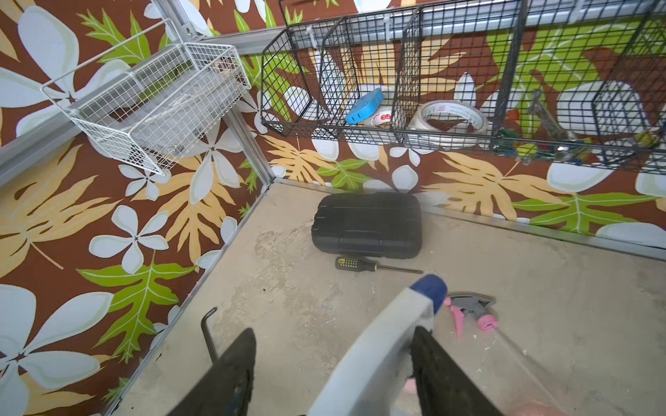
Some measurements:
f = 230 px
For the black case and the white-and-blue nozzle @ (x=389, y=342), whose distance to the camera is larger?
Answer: The black case
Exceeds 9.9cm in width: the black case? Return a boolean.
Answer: True
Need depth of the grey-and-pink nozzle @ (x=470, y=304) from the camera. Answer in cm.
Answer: 43.1cm
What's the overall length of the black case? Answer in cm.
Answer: 24.2cm
